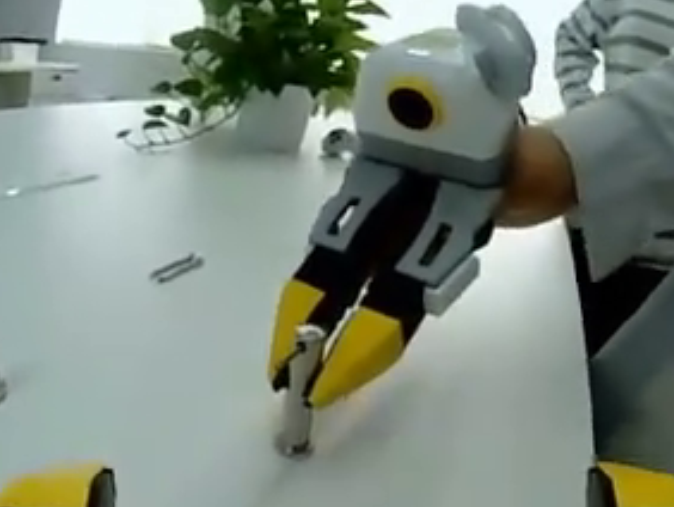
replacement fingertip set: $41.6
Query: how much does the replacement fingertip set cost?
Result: the replacement fingertip set costs $41.6.
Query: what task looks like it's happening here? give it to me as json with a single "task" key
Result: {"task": "using a hand-held gripper to hold a small metal part upright on a white table"}
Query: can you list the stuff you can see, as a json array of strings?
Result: ["hand-held gripper with yellow fingertips", "small silvery metal part", "thin metal piece on the table", "green leafy plant", "white pot", "white table", "person's arm", "striped sleeve"]
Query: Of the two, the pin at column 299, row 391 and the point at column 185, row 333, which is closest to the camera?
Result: The pin at column 299, row 391.
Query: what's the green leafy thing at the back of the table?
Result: a potted plant
